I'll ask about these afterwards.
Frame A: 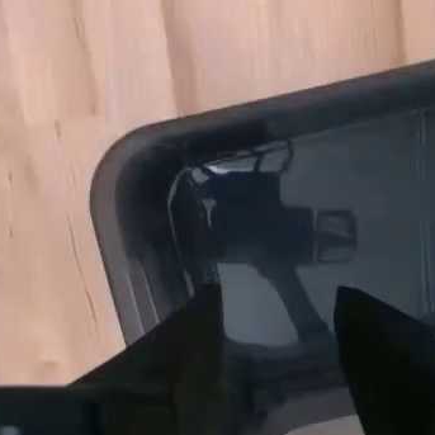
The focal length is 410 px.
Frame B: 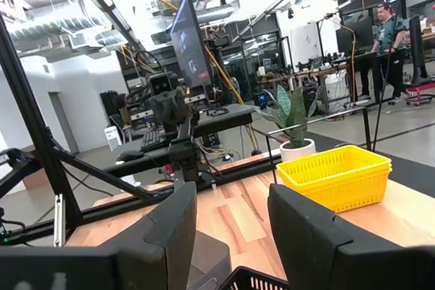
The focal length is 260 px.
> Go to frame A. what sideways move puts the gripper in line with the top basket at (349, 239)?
49 mm to the right.
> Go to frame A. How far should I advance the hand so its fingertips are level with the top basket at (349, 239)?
126 mm.
